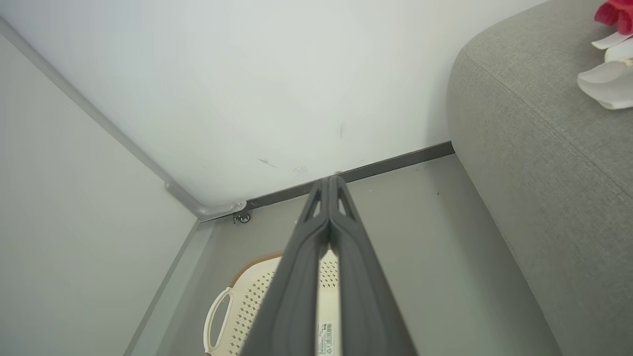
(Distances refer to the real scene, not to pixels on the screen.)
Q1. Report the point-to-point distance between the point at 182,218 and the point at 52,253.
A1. approx. 34.3 cm

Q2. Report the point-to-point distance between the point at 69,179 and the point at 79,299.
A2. approx. 28.6 cm

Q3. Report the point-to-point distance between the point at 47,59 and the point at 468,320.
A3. approx. 110.1 cm

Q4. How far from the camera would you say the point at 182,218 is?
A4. approx. 82.8 cm

